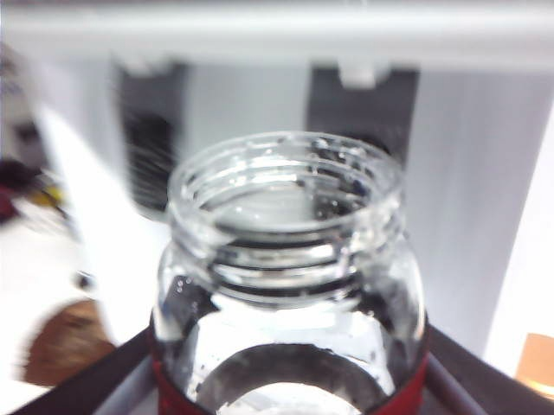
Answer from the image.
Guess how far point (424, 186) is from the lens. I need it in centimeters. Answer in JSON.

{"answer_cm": 17.4}

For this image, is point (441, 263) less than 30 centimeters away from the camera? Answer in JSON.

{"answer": true}

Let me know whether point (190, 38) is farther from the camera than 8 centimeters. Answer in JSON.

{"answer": true}

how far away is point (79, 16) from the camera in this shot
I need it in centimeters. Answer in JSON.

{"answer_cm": 15.9}

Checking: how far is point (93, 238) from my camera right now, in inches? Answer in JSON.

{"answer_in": 10.6}

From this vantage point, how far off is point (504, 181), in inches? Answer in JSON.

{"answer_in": 5.9}

